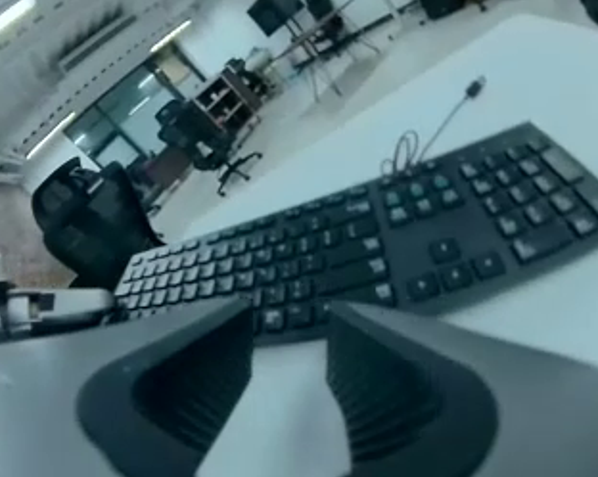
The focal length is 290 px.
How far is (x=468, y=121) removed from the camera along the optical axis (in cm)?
28.4

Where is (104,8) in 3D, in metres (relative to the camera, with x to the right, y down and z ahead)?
(-2.693, -2.990, 2.658)

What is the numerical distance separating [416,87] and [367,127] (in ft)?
0.340

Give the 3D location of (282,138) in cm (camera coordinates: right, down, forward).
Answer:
(-19.4, -119.4, 334.3)

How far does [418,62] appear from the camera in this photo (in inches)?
90.73

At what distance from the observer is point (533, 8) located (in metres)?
1.521

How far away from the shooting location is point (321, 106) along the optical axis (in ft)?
10.533

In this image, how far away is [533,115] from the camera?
0.732 feet

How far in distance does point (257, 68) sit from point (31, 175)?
15.464 feet

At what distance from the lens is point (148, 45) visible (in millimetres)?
4148

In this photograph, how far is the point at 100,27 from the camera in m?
3.021

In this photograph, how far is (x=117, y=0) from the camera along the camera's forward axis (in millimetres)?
2729

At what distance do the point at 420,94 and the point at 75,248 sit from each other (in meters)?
1.079

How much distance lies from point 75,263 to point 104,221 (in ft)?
0.613

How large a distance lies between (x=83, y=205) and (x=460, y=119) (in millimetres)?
1085

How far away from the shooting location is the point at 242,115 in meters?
4.606

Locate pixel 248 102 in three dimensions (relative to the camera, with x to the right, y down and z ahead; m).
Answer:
(-0.877, -2.313, 4.546)
